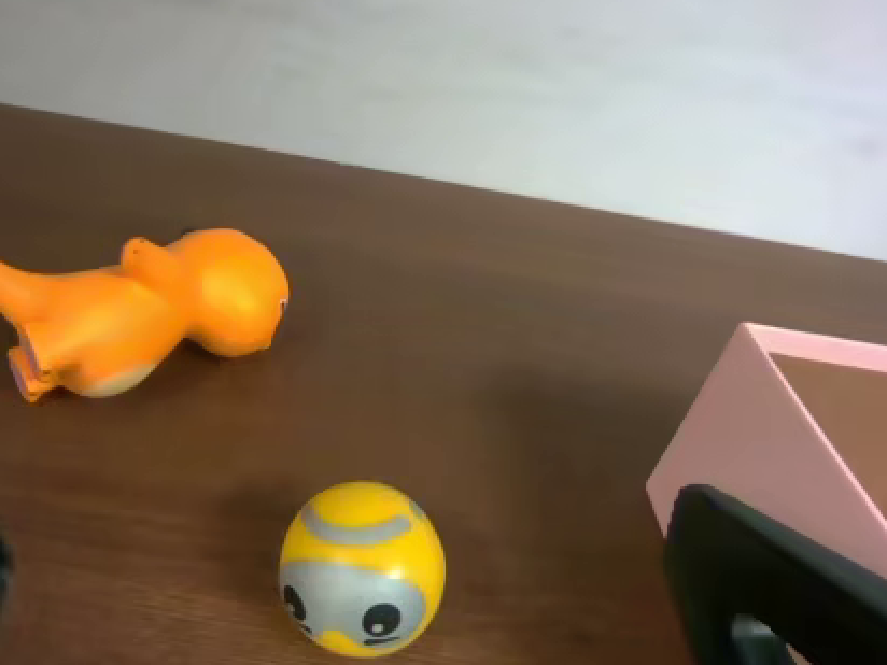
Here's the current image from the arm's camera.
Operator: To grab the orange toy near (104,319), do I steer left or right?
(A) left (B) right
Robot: (A)
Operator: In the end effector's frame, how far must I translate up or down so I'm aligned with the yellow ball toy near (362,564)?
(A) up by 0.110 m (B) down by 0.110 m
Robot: (B)
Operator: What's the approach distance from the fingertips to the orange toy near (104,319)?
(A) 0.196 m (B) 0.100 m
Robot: (A)
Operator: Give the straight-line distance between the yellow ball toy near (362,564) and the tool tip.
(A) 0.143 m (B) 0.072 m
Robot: (A)
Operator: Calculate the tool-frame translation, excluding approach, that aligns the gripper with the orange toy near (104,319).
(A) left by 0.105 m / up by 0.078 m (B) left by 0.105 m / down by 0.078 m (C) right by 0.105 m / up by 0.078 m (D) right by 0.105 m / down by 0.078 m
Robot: (B)
